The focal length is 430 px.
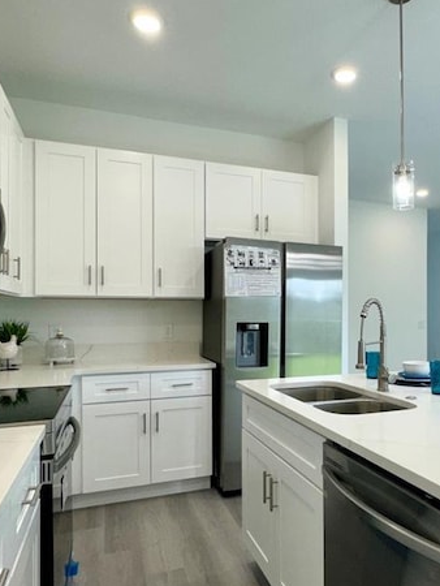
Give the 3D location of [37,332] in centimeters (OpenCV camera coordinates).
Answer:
(-132, 32, 354)

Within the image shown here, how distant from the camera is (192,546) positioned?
94.7 inches

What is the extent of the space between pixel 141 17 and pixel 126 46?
0.31 meters

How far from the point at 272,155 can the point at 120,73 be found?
4.85 feet

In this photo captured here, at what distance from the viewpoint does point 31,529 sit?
140cm

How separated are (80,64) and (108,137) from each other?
0.73 m

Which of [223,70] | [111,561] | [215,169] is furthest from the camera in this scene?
[215,169]

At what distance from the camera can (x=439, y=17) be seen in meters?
2.19

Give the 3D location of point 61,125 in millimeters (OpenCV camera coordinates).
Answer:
(-1147, -1255, 3643)

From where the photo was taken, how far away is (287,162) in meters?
4.05

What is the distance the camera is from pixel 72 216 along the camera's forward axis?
3307 mm

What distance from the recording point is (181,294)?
11.4 feet

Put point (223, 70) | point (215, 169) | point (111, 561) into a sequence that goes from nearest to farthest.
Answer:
point (111, 561)
point (223, 70)
point (215, 169)

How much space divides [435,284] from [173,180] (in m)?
6.58

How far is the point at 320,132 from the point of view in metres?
3.73

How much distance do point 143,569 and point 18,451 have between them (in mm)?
1314

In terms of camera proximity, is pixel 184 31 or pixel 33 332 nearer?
pixel 184 31

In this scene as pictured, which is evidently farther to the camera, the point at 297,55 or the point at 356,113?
the point at 356,113

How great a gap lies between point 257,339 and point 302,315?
39cm

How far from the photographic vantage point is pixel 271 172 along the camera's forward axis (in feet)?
11.9

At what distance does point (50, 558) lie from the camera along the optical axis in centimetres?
157

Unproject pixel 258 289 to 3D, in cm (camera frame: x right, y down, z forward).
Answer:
(31, -1, 315)
